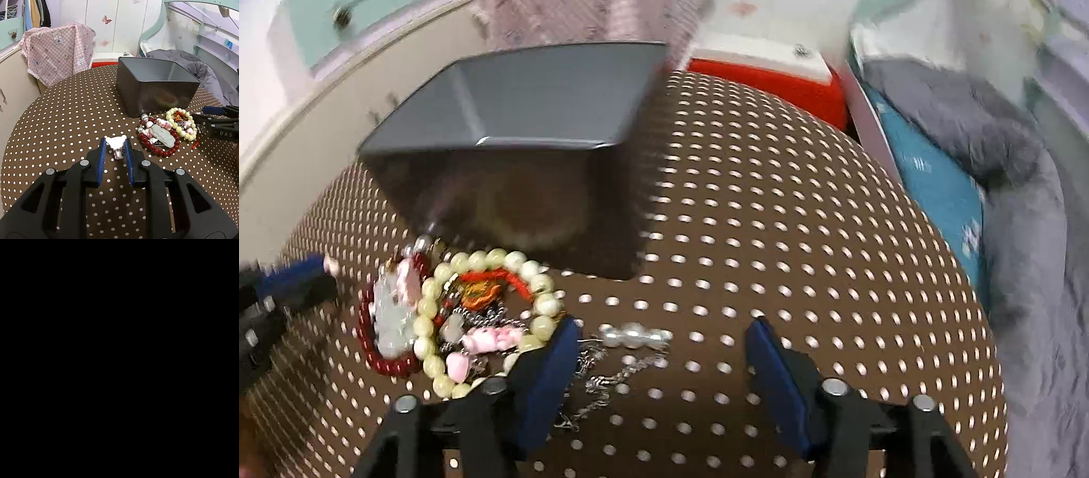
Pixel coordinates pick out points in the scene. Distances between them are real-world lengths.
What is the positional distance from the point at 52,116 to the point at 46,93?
3.04 inches

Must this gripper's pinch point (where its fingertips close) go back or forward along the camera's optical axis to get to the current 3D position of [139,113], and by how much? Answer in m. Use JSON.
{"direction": "forward", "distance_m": 0.046}

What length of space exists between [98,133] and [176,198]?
0.127m

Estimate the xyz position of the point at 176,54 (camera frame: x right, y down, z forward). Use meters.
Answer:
(0.758, -0.832, 1.172)

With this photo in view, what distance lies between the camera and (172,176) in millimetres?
66

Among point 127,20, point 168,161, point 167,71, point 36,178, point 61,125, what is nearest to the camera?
point 36,178

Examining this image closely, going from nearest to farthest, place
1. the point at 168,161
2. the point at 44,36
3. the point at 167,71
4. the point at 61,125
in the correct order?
the point at 168,161, the point at 61,125, the point at 167,71, the point at 44,36

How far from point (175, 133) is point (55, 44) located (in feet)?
3.024

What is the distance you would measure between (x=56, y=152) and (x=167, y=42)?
6.410 ft

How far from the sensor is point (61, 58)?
70.2 cm

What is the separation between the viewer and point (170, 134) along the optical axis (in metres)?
0.153

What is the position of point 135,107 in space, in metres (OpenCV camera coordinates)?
(0.023, -0.018, 0.166)

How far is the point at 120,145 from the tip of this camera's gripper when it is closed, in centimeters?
0.7

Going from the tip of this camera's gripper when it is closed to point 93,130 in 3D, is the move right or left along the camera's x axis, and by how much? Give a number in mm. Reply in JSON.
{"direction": "left", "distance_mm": 32}

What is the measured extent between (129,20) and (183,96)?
5.113 ft

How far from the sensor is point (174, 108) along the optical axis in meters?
0.189

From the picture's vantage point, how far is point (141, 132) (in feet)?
0.508

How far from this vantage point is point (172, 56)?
1150mm

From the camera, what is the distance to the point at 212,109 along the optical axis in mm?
182

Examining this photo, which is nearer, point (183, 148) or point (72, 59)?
point (183, 148)

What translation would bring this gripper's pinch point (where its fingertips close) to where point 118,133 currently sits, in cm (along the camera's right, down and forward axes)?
(0.3, -0.8, 2.6)

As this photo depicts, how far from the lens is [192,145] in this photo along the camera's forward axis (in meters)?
0.154

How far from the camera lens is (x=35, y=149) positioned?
0.399 feet

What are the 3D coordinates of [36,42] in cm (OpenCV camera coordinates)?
(-63.5, -58.2, 53.5)

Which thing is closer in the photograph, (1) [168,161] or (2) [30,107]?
(1) [168,161]

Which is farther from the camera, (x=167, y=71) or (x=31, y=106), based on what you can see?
(x=167, y=71)

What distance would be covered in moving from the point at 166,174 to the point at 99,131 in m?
0.112
